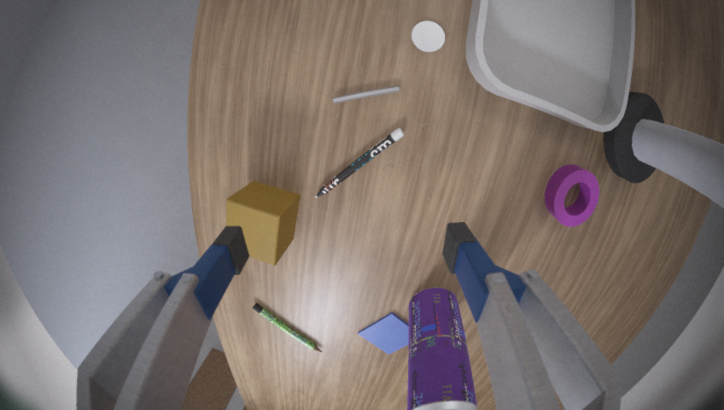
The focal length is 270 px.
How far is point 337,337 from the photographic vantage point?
309 mm

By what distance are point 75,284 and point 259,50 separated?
56.2 cm

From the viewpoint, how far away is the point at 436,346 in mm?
187

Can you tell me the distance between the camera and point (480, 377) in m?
0.318

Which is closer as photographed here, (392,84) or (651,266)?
(392,84)

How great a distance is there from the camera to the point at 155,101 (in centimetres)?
45.6

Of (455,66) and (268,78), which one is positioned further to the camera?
(268,78)

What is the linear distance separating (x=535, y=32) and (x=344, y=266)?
0.278m

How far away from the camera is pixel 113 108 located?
1.129 ft

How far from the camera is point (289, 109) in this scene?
210mm

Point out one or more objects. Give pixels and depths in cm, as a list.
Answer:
- pen (361, 161): 21.2 cm
- coin (428, 36): 17.2 cm
- tile (387, 333): 29.0 cm
- cube (264, 219): 19.7 cm
- pencil (285, 327): 30.6 cm
- can (438, 354): 17.9 cm

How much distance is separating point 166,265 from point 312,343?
560 mm

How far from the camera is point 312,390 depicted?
1.251 feet

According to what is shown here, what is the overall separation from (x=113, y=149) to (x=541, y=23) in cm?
68.5

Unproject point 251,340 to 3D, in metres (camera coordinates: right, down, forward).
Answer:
(-0.165, 0.202, 0.343)

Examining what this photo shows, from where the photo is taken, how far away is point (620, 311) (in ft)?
0.810

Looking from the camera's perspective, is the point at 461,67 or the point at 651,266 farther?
the point at 651,266

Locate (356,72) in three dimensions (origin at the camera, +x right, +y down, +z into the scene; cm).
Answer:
(-0.4, -10.3, 19.2)
